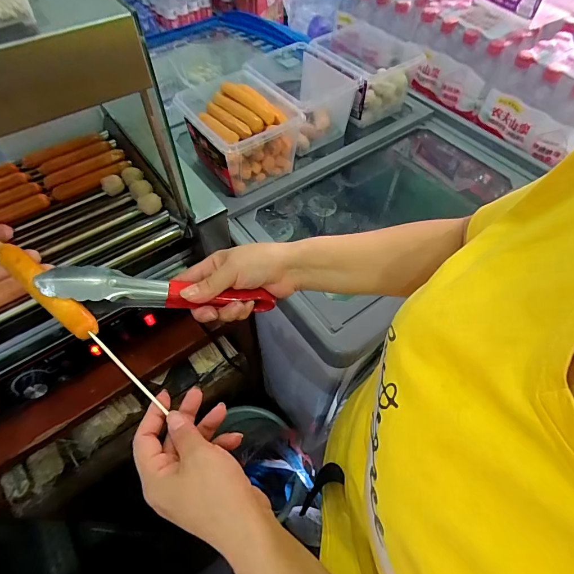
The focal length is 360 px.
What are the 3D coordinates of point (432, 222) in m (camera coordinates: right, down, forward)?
(0.162, -0.072, 0.402)

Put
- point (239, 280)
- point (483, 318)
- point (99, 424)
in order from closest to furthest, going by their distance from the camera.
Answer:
1. point (483, 318)
2. point (239, 280)
3. point (99, 424)

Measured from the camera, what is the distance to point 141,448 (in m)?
0.287

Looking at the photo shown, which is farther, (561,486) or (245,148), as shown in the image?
(245,148)

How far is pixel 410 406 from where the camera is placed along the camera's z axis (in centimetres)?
22.6

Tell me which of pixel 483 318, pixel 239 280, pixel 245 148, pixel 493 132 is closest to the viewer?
pixel 483 318

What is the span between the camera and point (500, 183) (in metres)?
0.849

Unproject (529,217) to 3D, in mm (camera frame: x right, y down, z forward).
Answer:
(164, -47, 244)

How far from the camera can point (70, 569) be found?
101.1cm

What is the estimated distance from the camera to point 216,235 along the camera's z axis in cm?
60.7

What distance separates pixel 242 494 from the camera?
0.835 feet

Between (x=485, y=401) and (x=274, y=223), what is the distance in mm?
946

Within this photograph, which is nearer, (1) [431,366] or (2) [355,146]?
(1) [431,366]

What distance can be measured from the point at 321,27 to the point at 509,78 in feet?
2.523

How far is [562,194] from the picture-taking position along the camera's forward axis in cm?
22.8

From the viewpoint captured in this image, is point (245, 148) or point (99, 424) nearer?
point (245, 148)

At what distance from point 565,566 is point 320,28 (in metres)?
1.486

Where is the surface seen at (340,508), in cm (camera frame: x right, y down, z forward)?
(6.1, 25.1, 41.3)

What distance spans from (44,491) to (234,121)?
0.746 metres

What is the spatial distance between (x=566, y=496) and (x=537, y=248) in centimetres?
13.6

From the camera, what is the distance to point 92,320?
0.321 metres

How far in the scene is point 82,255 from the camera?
50.4 centimetres

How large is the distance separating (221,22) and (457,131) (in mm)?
970
